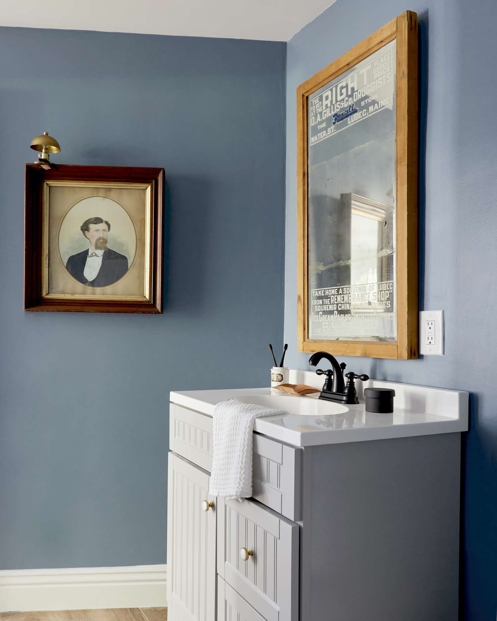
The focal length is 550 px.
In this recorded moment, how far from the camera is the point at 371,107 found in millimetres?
1728

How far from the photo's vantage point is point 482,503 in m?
1.31

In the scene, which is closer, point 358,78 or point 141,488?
point 358,78

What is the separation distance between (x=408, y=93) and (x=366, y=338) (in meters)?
0.73

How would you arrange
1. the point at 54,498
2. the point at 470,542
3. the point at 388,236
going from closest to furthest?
1. the point at 470,542
2. the point at 388,236
3. the point at 54,498

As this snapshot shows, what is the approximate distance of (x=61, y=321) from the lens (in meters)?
2.26

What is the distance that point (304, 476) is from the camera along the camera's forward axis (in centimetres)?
117

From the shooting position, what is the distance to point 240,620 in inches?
55.4

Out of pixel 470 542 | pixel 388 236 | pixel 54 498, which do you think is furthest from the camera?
pixel 54 498

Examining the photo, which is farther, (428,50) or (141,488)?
(141,488)

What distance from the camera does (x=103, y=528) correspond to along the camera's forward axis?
2.25m

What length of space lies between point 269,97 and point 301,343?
1097 mm

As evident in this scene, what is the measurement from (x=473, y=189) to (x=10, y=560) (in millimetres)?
2152

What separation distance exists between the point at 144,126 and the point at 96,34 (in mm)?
423

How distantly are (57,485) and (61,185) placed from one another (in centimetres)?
121

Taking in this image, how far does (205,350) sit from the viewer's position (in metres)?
2.35

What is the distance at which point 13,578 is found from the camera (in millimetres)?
2184

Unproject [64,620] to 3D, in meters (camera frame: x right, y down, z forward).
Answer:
(-0.71, 1.19, 2.12)

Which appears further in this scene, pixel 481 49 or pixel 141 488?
pixel 141 488

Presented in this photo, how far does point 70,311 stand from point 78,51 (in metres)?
1.08

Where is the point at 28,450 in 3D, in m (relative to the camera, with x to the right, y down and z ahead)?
(-0.89, 0.57, 2.22)

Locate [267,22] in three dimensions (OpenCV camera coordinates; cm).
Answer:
(8, -117, 223)

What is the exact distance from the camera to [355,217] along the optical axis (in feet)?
5.98
